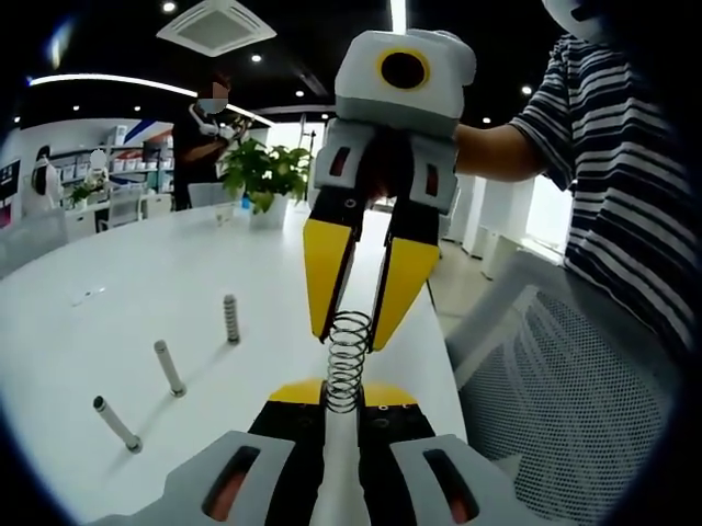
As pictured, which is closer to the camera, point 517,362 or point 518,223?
point 517,362

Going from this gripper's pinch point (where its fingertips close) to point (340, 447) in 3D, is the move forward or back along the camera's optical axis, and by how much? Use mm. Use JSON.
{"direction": "forward", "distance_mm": 26}

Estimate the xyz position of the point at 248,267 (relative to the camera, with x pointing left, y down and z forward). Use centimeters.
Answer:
(19.7, -0.7, 43.7)

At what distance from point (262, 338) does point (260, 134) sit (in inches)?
240.22

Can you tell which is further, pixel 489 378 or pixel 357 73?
pixel 489 378

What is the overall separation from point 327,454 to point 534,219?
4893 millimetres

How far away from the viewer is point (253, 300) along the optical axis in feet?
1.08

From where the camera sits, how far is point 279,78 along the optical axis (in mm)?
3101

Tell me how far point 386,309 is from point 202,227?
2.768ft

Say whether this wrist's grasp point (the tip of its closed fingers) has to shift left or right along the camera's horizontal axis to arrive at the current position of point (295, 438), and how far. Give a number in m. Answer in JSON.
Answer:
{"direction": "left", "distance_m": 0.020}

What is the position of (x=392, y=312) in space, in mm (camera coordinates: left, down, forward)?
(-18, 16, 87)

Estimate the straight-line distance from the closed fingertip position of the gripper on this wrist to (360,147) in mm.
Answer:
130

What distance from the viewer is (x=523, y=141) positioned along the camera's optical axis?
0.746ft

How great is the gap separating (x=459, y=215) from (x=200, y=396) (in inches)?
216.39

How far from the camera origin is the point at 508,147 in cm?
22.6

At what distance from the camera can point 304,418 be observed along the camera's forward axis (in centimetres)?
7.1

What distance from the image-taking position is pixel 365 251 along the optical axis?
660 millimetres

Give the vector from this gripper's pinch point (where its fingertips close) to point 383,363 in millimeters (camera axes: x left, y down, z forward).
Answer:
(-38, 45, 128)

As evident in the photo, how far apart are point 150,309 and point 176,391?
0.17 meters

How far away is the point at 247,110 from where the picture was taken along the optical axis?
167.88 inches

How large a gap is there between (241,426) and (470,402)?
0.26m

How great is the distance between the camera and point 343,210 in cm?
10.2

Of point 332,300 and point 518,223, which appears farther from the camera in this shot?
point 518,223

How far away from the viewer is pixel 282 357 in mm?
230

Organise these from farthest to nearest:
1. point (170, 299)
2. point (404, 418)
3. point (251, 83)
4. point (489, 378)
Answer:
point (251, 83) > point (170, 299) > point (489, 378) > point (404, 418)

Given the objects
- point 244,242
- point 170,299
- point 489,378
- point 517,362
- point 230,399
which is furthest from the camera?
point 244,242

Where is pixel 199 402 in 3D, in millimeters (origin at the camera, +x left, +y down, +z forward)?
(129, 115, 148)
